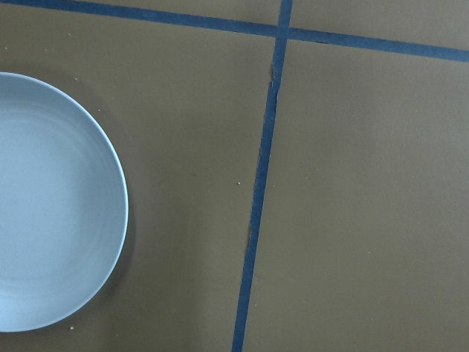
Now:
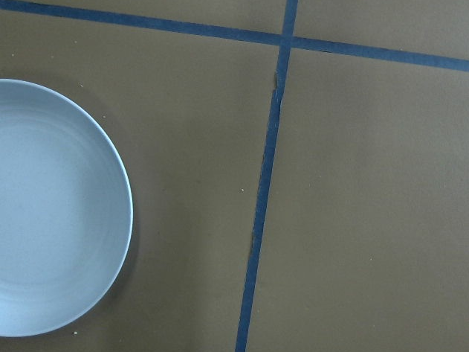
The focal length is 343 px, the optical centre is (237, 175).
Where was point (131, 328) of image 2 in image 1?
[128, 323]
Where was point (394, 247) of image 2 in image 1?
[392, 240]
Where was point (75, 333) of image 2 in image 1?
[71, 328]
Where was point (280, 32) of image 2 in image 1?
[276, 23]
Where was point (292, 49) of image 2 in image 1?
[288, 40]
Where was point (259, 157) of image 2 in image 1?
[255, 150]
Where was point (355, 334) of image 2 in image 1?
[353, 328]
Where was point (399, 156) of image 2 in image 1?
[397, 148]
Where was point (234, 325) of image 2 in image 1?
[231, 320]
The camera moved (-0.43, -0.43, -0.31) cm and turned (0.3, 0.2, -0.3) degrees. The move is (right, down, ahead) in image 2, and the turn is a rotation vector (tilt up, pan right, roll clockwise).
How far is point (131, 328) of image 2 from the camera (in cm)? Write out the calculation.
Match in image 1: (128, 323)
Lens distortion: small
With the camera's turn undone = (128, 323) rotated by (-0.3, -0.2, 0.3) degrees = (126, 325)
Parallax in x = 126 - 131 = -5 px, too small to triangulate
Depth by eye ≈ 33.0 cm
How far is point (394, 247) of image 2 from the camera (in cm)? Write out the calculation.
Match in image 1: (392, 240)
Lens distortion: small
With the camera's turn undone = (392, 240) rotated by (-0.3, -0.2, 0.3) degrees = (390, 243)
Parallax in x = 390 - 394 = -4 px, too small to triangulate
Depth by eye ≈ 32.3 cm
